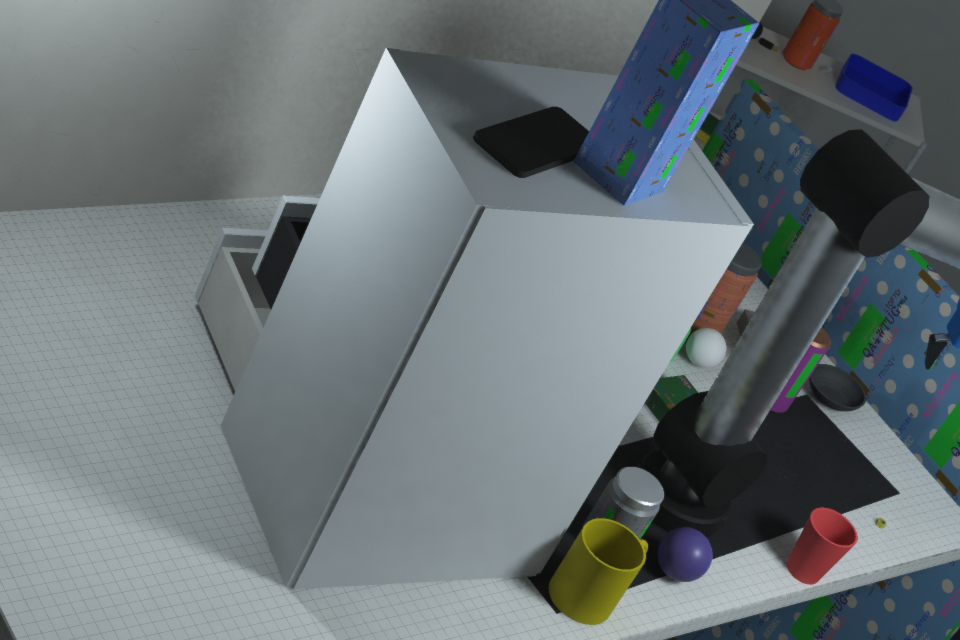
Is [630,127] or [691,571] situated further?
[691,571]

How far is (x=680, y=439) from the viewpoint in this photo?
7.825 feet

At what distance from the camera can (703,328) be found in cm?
271.4

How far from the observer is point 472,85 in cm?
194.4

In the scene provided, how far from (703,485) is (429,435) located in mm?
501

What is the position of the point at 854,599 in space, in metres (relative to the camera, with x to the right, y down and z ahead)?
(0.582, 0.434, 2.986)

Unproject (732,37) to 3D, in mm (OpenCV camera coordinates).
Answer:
(235, -263, 1791)

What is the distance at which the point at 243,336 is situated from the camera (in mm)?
2255

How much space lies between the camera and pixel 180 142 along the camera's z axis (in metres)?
2.459

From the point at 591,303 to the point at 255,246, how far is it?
21.91 inches

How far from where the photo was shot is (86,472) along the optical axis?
82.71 inches

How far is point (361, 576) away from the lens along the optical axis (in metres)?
2.123

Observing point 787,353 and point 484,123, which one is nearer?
point 484,123

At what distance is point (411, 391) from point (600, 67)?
1.021 m

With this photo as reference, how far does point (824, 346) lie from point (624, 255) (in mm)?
812

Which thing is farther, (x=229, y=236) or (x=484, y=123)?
(x=229, y=236)

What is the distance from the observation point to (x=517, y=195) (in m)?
1.820
